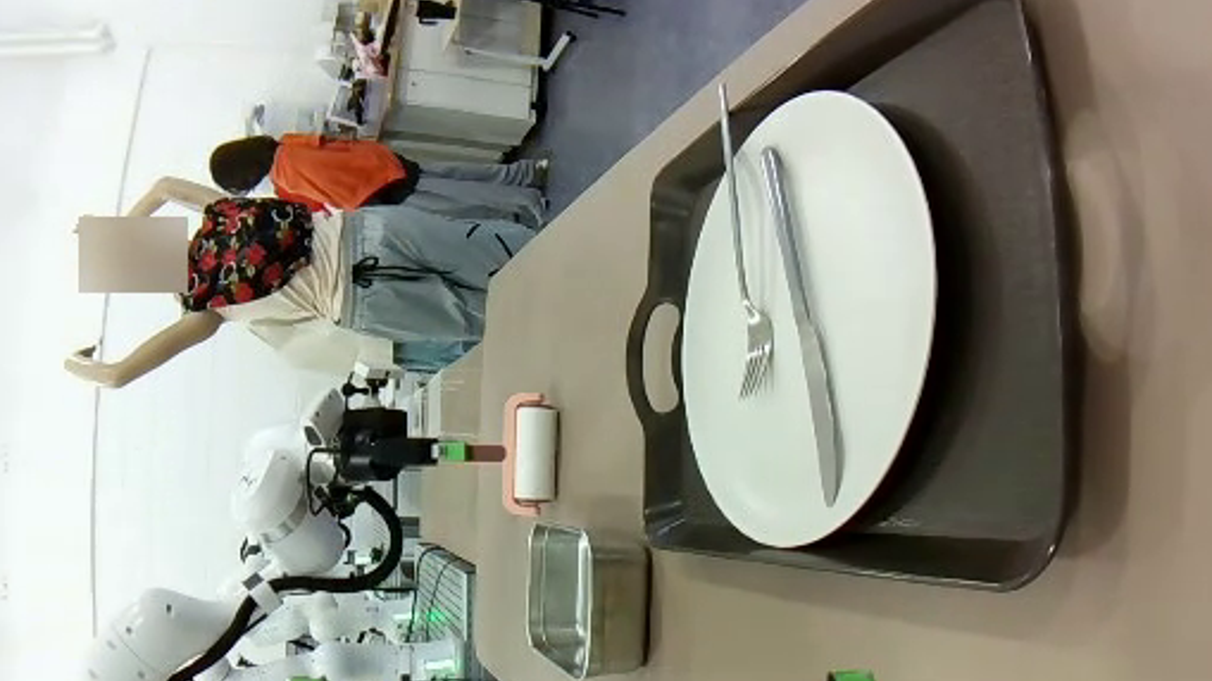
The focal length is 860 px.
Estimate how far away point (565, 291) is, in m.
0.951
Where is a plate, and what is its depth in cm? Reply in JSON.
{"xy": [848, 170], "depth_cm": 43.4}
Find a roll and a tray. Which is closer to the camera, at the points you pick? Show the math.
Roll: pixel (536, 425), depth ≈ 93.9 cm
Tray: pixel (970, 508), depth ≈ 36.4 cm
Comparison: 36.4 < 93.9
Closer to the camera: tray
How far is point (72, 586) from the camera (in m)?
4.409
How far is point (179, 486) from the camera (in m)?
4.680
